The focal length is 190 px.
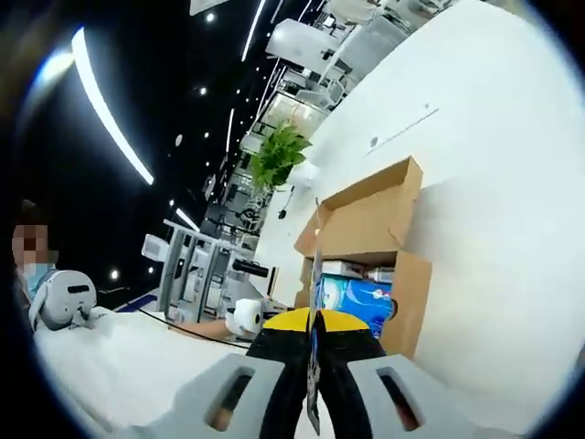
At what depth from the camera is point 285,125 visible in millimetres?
820

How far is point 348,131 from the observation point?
75.9 centimetres

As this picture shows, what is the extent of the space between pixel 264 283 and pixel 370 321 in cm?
98.4

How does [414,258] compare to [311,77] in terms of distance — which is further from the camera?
[311,77]

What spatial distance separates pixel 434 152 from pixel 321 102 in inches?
107.80

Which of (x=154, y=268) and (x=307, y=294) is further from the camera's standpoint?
(x=154, y=268)

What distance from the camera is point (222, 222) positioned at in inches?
110.23

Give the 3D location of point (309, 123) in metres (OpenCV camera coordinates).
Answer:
(0.054, -2.602, 4.561)

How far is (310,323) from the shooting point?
0.285 ft

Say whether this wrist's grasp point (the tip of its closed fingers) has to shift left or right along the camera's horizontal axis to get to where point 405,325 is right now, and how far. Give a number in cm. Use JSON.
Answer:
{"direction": "right", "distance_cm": 11.9}

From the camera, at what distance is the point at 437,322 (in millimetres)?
205

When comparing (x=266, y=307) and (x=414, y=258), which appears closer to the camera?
(x=414, y=258)

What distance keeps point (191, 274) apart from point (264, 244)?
2.479 meters

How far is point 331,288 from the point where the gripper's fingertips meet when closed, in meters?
0.269

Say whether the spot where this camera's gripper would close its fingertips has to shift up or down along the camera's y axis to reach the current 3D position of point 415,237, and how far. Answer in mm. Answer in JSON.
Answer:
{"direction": "up", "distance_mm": 31}

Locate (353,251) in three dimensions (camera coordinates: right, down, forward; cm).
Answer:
(7.7, 4.6, 31.6)

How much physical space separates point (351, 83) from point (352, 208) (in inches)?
143.21

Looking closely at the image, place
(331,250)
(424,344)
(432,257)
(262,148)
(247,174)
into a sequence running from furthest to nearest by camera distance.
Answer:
1. (247,174)
2. (262,148)
3. (331,250)
4. (432,257)
5. (424,344)

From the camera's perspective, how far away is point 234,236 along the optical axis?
15.961 ft

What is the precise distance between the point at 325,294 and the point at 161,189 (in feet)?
11.637

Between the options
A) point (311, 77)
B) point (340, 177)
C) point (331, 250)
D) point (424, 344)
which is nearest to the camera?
point (424, 344)

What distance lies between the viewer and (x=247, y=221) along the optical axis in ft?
18.391

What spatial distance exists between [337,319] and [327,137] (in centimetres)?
106.3

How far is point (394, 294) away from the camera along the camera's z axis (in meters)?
0.206

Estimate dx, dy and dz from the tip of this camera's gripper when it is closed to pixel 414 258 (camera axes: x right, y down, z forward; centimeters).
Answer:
(13.4, -0.8, 10.3)

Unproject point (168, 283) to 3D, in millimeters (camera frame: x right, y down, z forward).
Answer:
(-1860, 808, 2005)

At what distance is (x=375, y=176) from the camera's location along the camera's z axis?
0.358 meters
